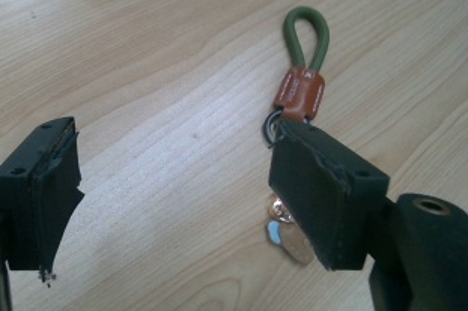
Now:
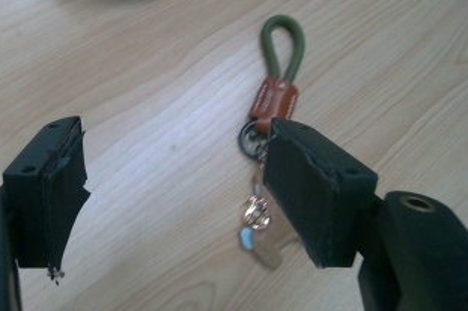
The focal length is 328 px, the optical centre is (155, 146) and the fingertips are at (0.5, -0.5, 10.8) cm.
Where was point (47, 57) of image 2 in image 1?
[62, 40]
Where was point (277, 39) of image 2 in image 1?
[300, 31]
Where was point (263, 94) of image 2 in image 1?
[288, 84]
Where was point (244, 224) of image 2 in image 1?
[271, 217]
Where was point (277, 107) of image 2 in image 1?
[304, 96]
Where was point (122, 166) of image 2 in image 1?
[140, 152]
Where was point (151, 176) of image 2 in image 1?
[171, 164]
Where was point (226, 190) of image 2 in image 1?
[251, 180]
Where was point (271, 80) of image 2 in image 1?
[296, 69]
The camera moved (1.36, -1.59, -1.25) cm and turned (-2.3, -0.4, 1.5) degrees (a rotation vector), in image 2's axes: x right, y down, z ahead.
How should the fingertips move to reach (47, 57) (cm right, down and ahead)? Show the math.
Same point in image 1: (62, 40)
Lens distortion: small
With the camera's turn undone = (62, 40) rotated by (2.3, 0.4, -1.5) degrees = (60, 28)
Parallax in y = 28 - 57 = -29 px
Pixels from centre = 28 - 146 = -118 px
Depth = (focal length * move down - pixels from centre * move ahead) / parallax = (328 * (-1.59) - (-118) * (-1.25)) / (-29) = (-521.52 - 147.5) / (-29) = -669.02 / (-29) = 23.1 cm
Right of the camera = (x - centre x) * depth / focal length = (47 - 155) * 23.1 / 328 = -7.6 cm
Down from the camera = (y - centre y) * depth / focal length = (57 - 146) * 23.1 / 328 = -6.3 cm
From the fingertips = (right, down, depth) - fingertips = (-7.6, -6.3, 23.1) - (0.5, -0.5, 10.8) = (-8.1, -5.8, 12.3) cm
Between the fingers? no
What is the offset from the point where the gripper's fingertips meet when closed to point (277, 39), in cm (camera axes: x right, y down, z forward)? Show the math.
Same point in image 1: (300, 31)
Lens distortion: small
With the camera's turn undone = (300, 31) rotated by (2.3, 0.4, -1.5) degrees = (302, 12)
Parallax in y = 12 - 39 = -27 px
Pixels from centre = 12 - 146 = -134 px
Depth = (focal length * move down - pixels from centre * move ahead) / parallax = (328 * (-1.59) - (-134) * (-1.25)) / (-27) = (-521.52 - 167.5) / (-27) = -689.02 / (-27) = 25.5 cm
Right of the camera = (x - centre x) * depth / focal length = (277 - 155) * 25.5 / 328 = 9.5 cm
Down from the camera = (y - centre y) * depth / focal length = (39 - 146) * 25.5 / 328 = -8.3 cm
From the fingertips = (right, down, depth) - fingertips = (9.5, -8.3, 25.5) - (0.5, -0.5, 10.8) = (9.0, -7.8, 14.7) cm
Between the fingers? no
